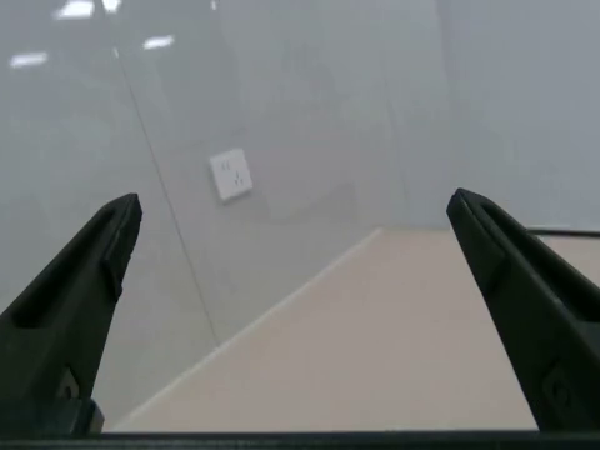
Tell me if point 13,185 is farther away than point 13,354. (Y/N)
Y

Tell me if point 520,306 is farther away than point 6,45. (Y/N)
N

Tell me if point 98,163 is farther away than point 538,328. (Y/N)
Y

